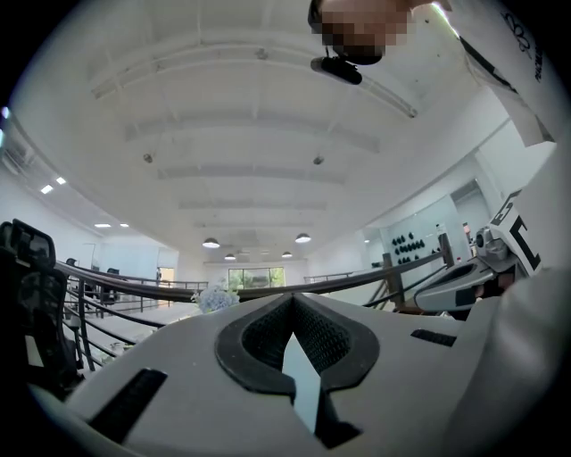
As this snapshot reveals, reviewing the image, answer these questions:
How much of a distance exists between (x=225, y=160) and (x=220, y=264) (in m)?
5.00

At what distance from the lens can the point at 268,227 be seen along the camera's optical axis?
5.47 meters

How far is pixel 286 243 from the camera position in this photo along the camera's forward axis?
7.00 metres

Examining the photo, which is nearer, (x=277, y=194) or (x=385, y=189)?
(x=385, y=189)

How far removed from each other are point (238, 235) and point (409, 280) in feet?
22.23

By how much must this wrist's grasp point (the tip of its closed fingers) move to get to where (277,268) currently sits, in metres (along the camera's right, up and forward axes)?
(-0.580, -2.018, 6.391)

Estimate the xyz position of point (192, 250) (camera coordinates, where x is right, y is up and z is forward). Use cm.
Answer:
(-430.7, -106.6, 523.9)

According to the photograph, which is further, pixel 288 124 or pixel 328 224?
pixel 328 224

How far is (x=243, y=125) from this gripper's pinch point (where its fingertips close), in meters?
2.70

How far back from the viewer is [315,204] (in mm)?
4924

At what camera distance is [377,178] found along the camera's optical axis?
9.110ft

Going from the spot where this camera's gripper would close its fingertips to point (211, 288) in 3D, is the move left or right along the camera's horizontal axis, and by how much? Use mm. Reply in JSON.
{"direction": "left", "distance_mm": 234}

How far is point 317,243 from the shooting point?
20.274 ft

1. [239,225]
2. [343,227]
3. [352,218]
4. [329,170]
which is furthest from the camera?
[239,225]

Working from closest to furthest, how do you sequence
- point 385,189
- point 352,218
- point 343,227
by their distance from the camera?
point 385,189
point 352,218
point 343,227

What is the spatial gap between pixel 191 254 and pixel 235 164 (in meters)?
4.83

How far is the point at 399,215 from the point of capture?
335.7 cm

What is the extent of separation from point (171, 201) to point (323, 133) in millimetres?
4816

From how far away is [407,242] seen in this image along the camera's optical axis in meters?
3.62

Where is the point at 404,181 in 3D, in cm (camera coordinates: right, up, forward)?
(234.0, 90.9, 214.9)

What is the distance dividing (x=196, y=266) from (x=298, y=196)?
5563 mm

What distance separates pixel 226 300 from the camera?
33.5 cm

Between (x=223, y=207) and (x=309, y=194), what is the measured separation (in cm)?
284.2

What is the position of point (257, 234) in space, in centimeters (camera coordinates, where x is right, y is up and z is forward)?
(-140.1, -34.7, 595.7)

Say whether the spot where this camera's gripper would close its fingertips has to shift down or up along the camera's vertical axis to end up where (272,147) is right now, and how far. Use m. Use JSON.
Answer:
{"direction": "up", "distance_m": 1.733}

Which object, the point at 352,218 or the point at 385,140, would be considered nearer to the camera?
the point at 385,140

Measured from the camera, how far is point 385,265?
8.758 ft
